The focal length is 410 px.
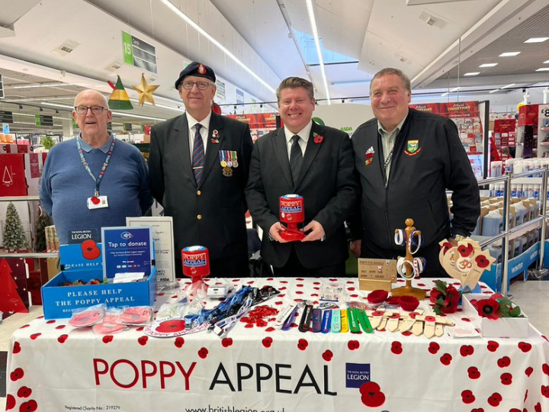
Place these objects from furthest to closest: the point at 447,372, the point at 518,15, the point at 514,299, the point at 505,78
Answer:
the point at 505,78, the point at 518,15, the point at 514,299, the point at 447,372

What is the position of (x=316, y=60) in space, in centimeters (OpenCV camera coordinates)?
(206, -723, 2044)

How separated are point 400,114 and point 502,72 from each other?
614 inches

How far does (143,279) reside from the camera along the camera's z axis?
1.72 meters

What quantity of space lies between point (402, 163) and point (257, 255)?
56.4 inches

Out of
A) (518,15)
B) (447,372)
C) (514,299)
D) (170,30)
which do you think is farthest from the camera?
(170,30)

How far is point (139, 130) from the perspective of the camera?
1193 inches

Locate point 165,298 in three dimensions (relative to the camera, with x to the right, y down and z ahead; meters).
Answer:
(-0.50, 0.42, 1.86)

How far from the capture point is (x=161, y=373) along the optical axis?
4.87 feet

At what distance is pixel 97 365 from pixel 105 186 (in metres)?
1.14

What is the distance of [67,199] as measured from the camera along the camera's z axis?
230 centimetres

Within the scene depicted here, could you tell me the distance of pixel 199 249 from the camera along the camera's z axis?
1819mm

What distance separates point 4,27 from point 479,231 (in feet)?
23.0

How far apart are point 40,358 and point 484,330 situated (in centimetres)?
160

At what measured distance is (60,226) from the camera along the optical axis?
2344 millimetres

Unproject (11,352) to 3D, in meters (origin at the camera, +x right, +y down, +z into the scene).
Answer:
(-0.97, 0.54, 1.48)

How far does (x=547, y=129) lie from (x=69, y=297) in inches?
304

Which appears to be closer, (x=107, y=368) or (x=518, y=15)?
(x=107, y=368)

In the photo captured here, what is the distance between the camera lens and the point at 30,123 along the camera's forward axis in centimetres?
2241

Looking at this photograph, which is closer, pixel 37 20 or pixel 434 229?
pixel 434 229

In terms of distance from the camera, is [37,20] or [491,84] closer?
[37,20]

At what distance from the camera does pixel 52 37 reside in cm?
863

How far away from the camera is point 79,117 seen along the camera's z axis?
7.62 feet
